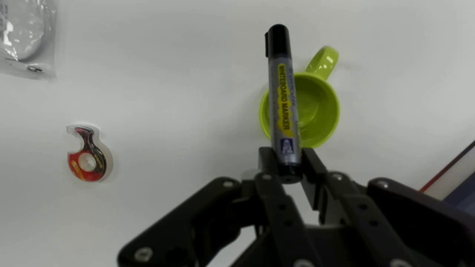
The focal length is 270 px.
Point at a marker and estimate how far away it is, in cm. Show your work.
Pixel: (282, 98)
Opposite edges: (269, 101), (296, 100)
Apparent size = √((296 − 269)² + (101 − 100)²) = 27 px
Real size ≈ 1.8 cm
Depth = focal length × real size / apparent size = 270 × 1.8 / 27 = 18.0 cm
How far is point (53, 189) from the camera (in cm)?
45.9
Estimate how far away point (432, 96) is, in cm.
36.6
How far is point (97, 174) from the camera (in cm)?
42.5
